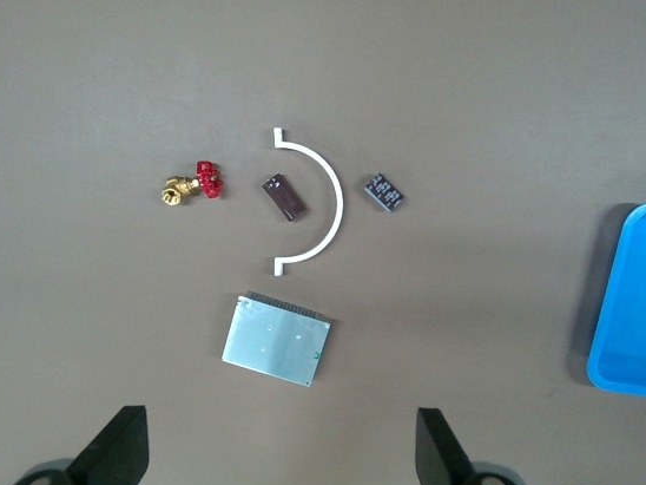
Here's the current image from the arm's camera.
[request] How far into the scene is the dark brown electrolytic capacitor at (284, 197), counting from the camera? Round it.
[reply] 0.62 meters.
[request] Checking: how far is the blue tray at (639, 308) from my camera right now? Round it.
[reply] 0.64 meters.
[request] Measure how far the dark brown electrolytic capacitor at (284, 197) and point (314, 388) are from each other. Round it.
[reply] 0.29 meters.
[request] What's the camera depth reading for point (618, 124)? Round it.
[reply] 0.61 meters.
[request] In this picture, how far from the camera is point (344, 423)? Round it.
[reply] 0.68 meters.
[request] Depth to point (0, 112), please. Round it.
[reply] 0.63 meters.
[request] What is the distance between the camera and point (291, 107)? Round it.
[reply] 0.62 meters.
